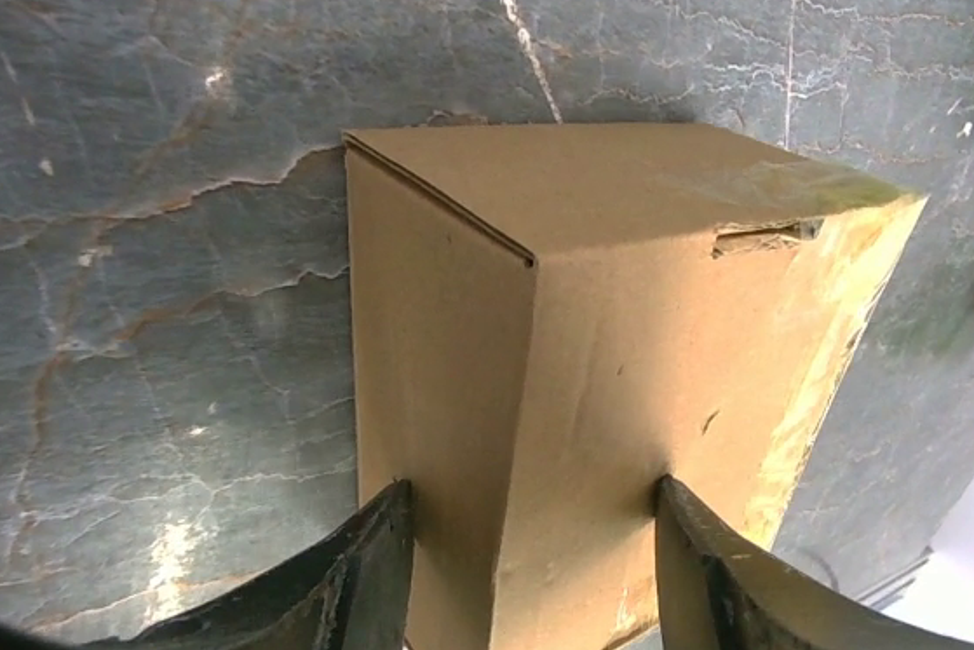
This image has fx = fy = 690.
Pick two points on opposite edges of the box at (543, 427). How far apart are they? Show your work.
Real size ≈ 11.1 cm
Edge pixels: (358, 434), (821, 418)
Size in the image = √((821 − 358)² + (434 − 418)²) = 463 px
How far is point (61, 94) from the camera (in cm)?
9.6
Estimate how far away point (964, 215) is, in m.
0.325
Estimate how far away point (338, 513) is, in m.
0.171
